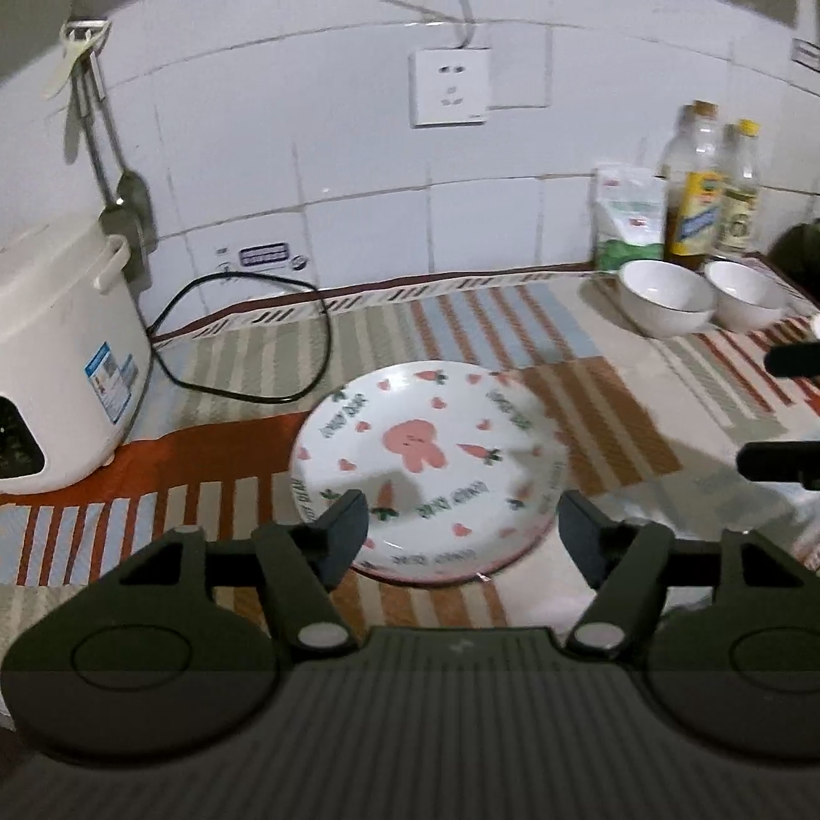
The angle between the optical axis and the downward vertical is 45 deg.
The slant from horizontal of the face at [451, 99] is 90 deg.
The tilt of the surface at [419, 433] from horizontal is 1 deg.
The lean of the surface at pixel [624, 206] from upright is 30 deg.
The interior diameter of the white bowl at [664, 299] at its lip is 112 mm.
